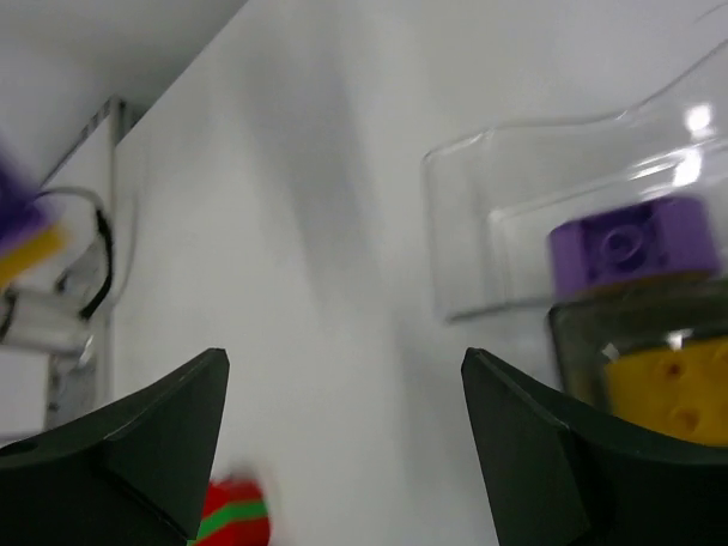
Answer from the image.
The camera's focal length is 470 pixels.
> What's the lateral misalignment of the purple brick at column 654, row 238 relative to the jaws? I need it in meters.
0.122 m right
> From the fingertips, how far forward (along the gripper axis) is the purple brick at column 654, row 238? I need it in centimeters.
5.4 cm
